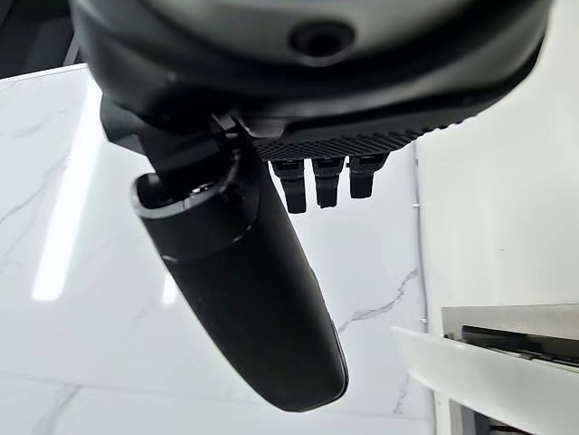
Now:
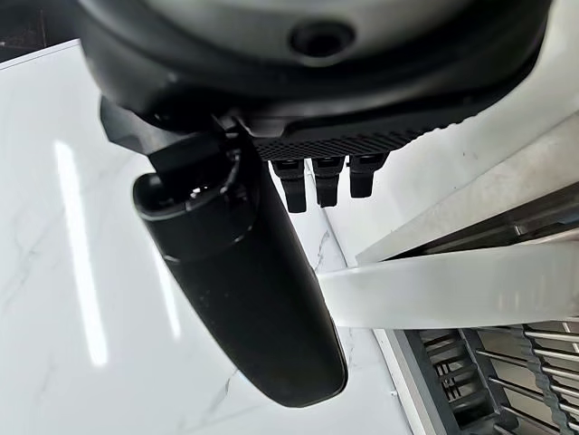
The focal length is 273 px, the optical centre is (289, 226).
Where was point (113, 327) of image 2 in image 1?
hidden
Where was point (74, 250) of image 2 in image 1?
hidden
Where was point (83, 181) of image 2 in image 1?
hidden
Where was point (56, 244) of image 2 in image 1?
hidden
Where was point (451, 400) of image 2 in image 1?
out of view
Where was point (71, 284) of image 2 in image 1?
hidden
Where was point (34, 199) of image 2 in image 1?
hidden
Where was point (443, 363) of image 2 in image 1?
out of view
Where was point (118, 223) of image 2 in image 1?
hidden
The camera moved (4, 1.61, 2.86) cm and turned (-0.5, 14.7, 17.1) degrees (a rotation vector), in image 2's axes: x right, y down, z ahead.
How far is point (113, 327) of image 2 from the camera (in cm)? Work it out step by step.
In image 1: hidden, so can't triangulate
Estimated depth ≈ 50.2 cm
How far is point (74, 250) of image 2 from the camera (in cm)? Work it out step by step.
In image 1: hidden, so can't triangulate
Estimated depth ≈ 52.5 cm
